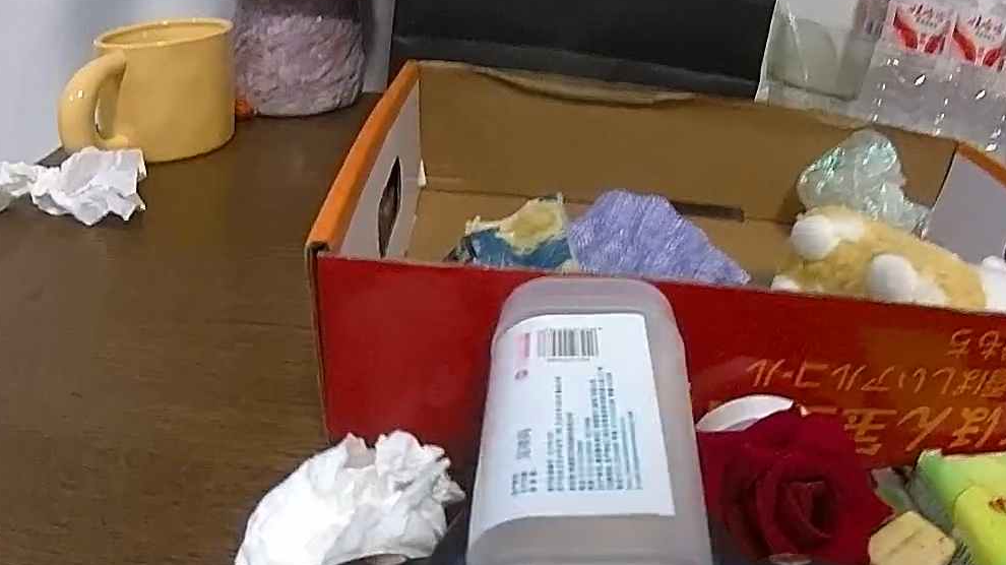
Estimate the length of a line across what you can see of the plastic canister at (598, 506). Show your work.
Physical size ≈ 3.7 cm
Edges: (473, 506), (703, 506)
Apparent size = 703 − 473 = 230 px
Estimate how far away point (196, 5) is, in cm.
54.6
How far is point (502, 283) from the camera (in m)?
0.184
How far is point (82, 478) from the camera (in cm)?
19.2
